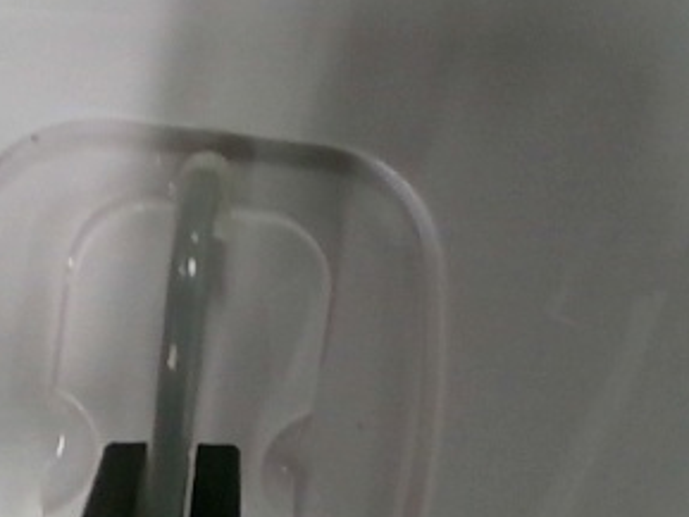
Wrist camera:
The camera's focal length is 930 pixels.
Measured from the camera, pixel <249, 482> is 22.5 centimetres away.
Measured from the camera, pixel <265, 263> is 22.1 centimetres away.
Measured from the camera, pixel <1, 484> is 20.6 centimetres away.
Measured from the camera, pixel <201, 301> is 20.3 centimetres away.
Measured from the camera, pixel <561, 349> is 25.6 centimetres away.
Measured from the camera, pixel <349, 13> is 21.8 centimetres away.
